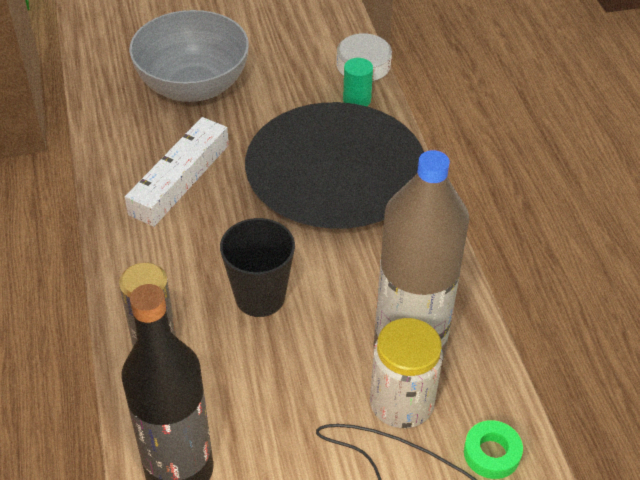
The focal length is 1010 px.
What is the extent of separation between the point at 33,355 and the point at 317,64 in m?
0.96

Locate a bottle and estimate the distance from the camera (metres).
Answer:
(422, 249), 1.024 metres

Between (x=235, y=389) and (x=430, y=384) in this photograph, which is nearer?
(x=430, y=384)

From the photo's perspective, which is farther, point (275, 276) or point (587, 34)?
point (587, 34)

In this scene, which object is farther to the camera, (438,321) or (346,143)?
(346,143)

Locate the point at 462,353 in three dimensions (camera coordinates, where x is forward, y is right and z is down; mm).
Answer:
(1217, 172, 137)

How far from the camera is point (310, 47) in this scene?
161.2cm

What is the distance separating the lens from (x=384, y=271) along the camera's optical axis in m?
1.09

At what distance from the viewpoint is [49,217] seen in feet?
7.86

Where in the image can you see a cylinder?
(358, 81)

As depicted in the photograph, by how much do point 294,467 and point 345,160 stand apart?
0.49m

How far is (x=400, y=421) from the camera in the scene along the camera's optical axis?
3.706 feet

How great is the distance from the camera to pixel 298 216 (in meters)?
1.34

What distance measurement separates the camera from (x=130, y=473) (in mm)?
1105

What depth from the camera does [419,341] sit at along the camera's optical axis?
3.547ft

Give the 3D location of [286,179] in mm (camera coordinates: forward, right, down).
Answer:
(1406, -47, -85)

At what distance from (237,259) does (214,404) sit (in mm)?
187

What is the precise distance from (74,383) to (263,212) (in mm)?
899

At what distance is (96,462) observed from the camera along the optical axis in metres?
1.96
